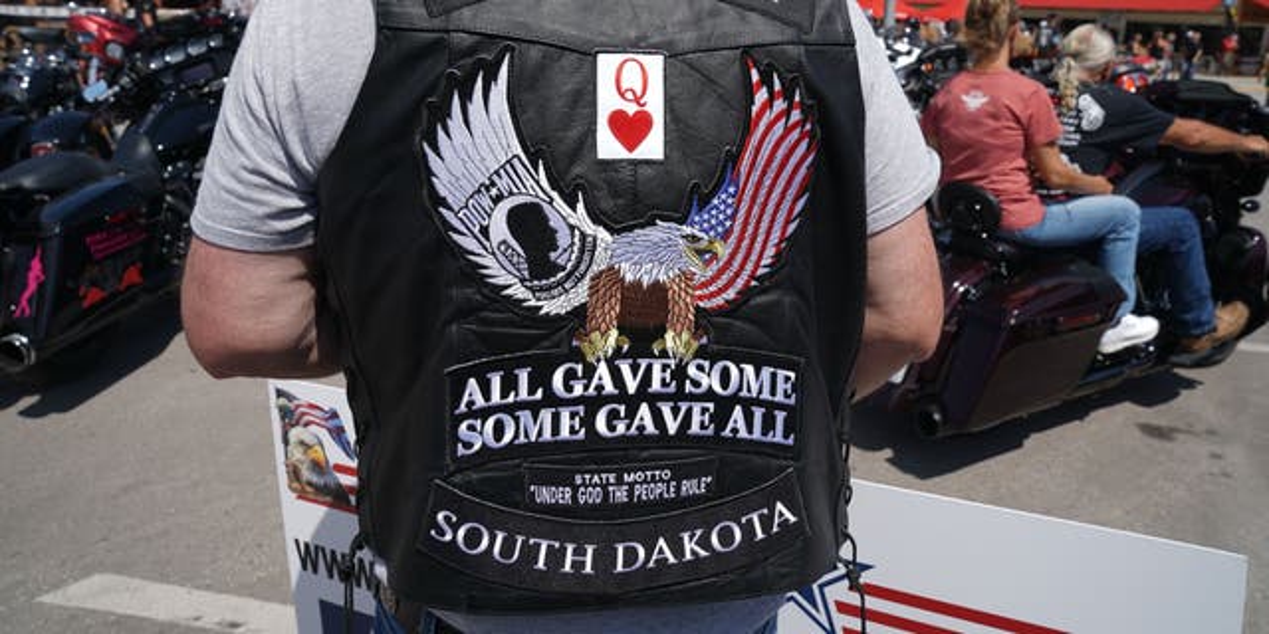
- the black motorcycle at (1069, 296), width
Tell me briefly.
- About 0.88 meters.
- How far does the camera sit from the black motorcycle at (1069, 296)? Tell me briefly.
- Estimated at 4.37 meters.
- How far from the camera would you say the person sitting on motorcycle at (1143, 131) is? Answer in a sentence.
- The camera is 4.80 meters from the person sitting on motorcycle at (1143, 131).
